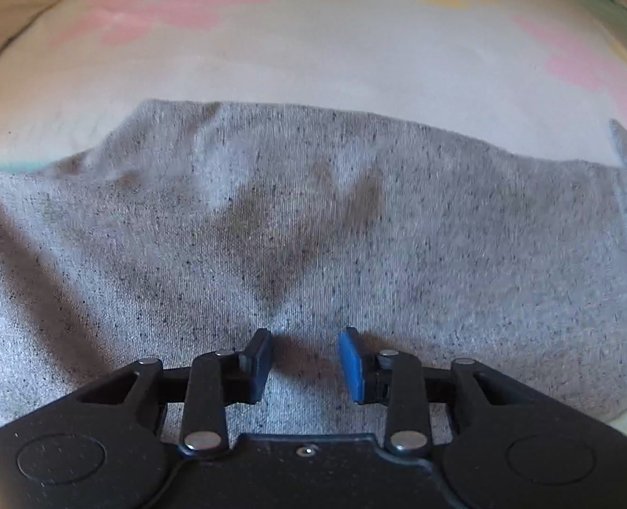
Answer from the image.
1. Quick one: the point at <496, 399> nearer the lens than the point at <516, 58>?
yes
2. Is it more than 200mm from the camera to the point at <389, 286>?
no
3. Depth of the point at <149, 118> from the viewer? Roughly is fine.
184mm
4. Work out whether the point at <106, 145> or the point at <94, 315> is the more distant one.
the point at <106, 145>
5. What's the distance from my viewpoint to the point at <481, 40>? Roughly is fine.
303mm
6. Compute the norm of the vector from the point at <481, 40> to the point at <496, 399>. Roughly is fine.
380mm
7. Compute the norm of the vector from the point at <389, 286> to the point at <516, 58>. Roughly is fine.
326mm
